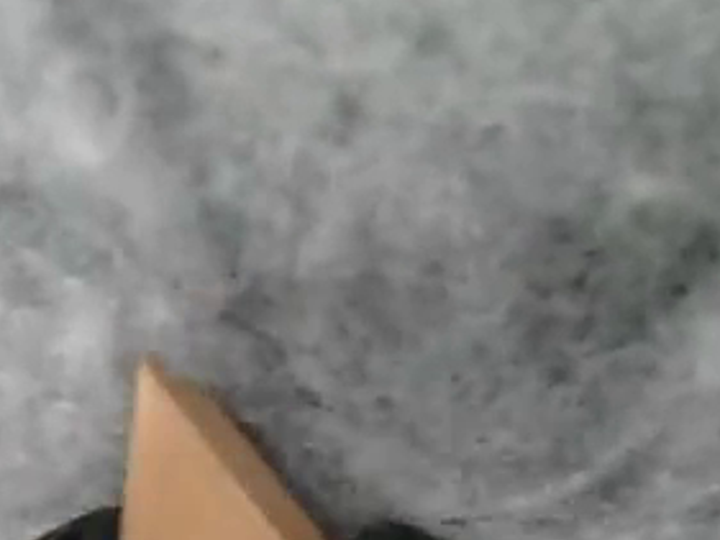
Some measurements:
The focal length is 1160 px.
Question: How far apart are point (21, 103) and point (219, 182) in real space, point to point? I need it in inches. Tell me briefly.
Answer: Straight line: 0.7 inches.

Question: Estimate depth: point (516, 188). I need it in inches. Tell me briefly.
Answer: 4.1 inches.

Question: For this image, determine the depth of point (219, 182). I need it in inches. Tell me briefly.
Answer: Depth: 4.0 inches.

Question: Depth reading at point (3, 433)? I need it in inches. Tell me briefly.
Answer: 4.4 inches.

